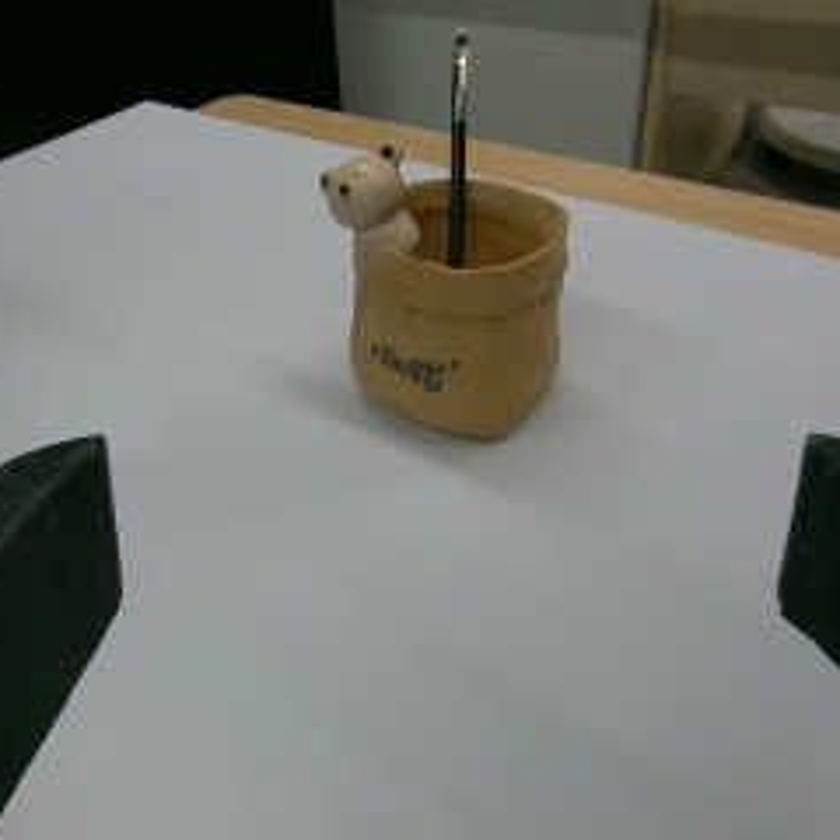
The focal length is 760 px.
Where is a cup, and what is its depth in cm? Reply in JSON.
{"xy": [456, 337], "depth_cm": 26.5}
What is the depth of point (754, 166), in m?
1.828
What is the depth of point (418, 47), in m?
1.588
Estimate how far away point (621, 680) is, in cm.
21.6
